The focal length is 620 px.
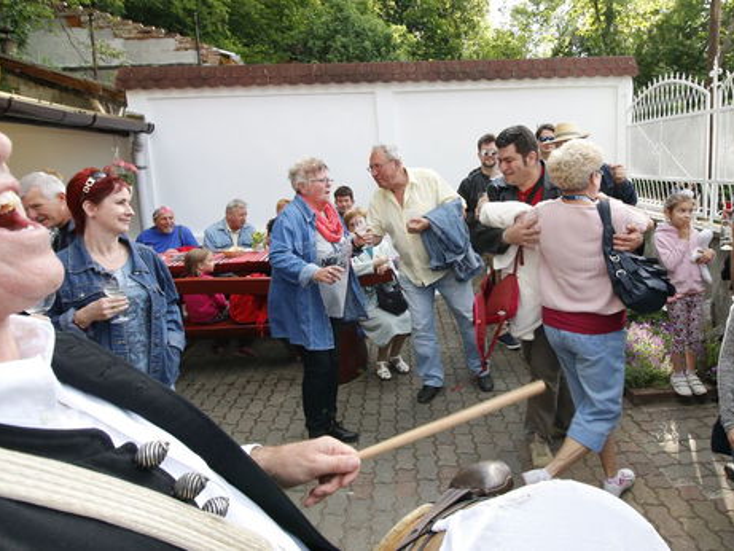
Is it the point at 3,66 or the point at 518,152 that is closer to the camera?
the point at 518,152

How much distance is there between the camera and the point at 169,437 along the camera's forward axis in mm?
1313

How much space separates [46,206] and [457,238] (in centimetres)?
270

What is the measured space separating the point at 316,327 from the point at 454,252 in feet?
4.45

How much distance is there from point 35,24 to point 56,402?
13152mm

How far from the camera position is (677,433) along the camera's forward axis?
4.02 m

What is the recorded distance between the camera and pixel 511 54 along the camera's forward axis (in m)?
29.2

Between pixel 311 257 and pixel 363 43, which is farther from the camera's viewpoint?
pixel 363 43

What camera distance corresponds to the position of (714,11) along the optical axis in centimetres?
1303

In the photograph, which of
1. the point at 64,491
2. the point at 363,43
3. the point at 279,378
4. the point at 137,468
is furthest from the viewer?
the point at 363,43

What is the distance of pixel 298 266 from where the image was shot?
12.5 feet

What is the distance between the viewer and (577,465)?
149 inches

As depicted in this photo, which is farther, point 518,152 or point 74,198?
point 518,152

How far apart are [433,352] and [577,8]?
75.3ft

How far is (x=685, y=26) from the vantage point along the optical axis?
687 inches

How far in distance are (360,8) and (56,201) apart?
816 inches

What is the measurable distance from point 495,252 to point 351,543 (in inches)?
71.3

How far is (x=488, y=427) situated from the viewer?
451 centimetres

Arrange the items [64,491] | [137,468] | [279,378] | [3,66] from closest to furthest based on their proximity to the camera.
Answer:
[64,491], [137,468], [279,378], [3,66]

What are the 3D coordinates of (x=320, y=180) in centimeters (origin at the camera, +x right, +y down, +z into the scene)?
(-29, -61, 405)

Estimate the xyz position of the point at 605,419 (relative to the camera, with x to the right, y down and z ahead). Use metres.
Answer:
(1.25, 0.76, 3.12)

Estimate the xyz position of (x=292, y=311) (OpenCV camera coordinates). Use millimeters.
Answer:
(-467, 230, 4036)

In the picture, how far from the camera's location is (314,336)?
399 centimetres
